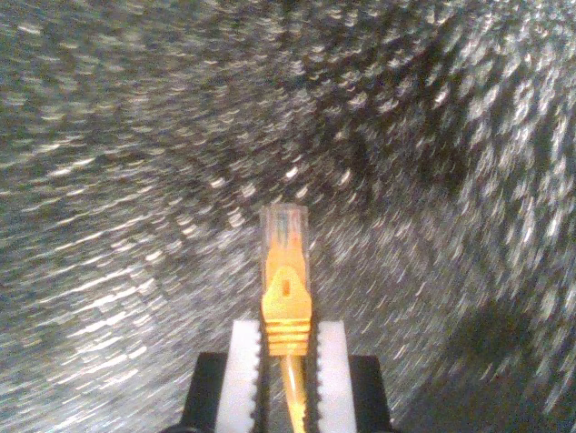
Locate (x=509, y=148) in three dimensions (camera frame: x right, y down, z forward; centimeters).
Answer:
(7.9, -2.4, 19.7)

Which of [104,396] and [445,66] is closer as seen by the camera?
[445,66]

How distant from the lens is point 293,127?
193 millimetres

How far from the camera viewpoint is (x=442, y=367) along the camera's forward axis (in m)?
0.238

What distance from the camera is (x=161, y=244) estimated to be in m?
0.210

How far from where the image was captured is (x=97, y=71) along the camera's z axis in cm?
18.3

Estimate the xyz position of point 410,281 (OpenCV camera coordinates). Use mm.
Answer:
(49, 26, 220)

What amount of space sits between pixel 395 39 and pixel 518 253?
0.097m

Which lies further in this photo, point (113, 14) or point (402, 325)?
point (402, 325)

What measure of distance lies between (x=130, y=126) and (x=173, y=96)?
0.061ft

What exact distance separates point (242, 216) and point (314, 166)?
1.30 inches

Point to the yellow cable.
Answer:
(285,299)

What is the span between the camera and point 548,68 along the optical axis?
185 millimetres

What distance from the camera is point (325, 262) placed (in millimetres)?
216

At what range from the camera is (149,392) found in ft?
0.778

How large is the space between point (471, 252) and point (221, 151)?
104 millimetres

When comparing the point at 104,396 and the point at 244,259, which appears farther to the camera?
the point at 104,396

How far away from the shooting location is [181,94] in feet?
0.612

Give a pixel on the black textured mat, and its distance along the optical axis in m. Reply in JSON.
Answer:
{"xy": [106, 180], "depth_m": 0.199}
